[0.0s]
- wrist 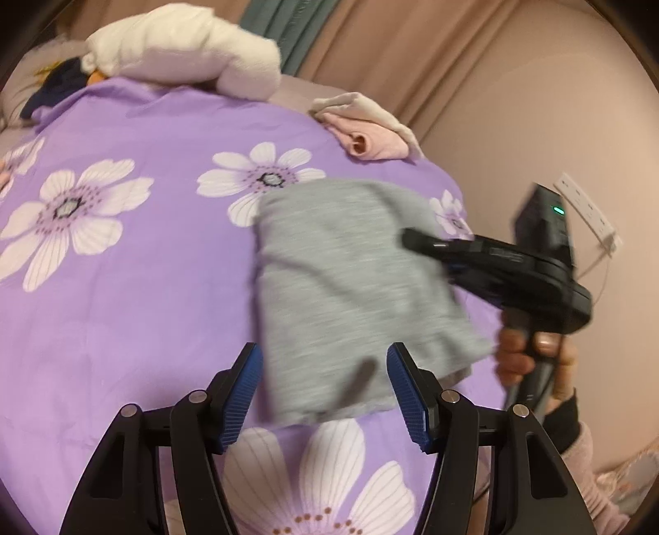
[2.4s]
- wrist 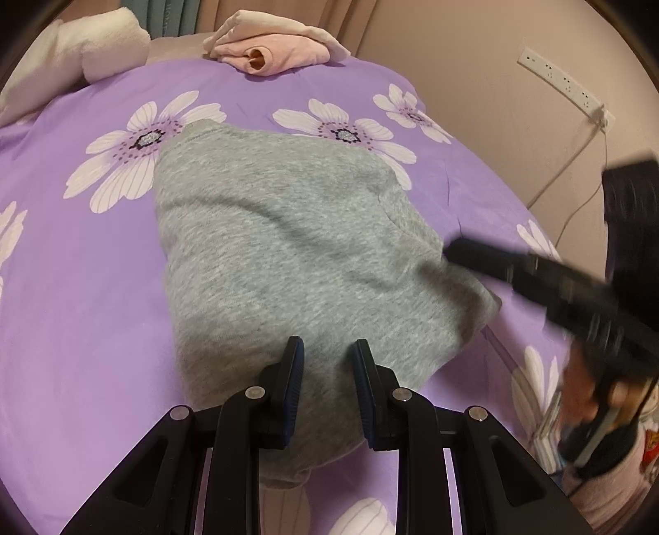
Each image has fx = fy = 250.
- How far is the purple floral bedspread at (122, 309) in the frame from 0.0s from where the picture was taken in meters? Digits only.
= 0.168
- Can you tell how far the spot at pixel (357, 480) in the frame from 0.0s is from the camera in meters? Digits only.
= 0.172
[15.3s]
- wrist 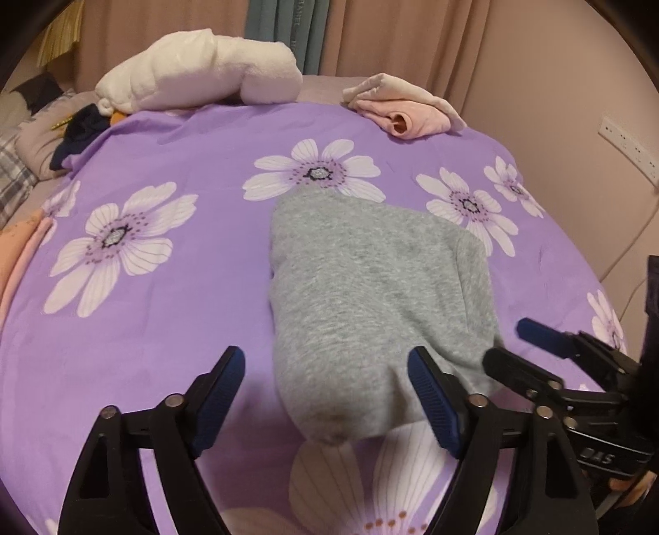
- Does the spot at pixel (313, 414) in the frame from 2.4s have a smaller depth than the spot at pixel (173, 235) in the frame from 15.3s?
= yep
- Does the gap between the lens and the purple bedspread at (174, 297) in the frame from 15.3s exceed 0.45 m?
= nope
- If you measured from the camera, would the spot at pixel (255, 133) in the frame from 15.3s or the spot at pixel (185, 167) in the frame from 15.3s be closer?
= spot at pixel (185, 167) in the frame from 15.3s
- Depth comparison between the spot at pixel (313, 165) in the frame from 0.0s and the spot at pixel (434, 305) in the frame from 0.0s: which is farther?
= spot at pixel (313, 165) in the frame from 0.0s
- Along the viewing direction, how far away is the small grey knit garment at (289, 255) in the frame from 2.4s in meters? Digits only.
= 0.129
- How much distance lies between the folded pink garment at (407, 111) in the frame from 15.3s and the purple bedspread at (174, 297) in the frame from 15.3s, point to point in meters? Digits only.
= 0.563
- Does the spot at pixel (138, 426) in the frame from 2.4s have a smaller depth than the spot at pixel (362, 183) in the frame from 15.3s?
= yep
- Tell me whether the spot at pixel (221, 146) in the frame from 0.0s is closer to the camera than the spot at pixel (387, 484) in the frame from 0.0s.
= nope
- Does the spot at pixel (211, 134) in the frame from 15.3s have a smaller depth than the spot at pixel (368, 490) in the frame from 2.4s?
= nope
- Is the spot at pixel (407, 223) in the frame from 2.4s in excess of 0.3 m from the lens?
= nope
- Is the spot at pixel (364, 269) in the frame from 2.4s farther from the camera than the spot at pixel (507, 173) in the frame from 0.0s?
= nope
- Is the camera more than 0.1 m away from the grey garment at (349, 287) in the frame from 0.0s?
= yep
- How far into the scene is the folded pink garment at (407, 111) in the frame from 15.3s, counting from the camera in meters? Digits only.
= 0.451
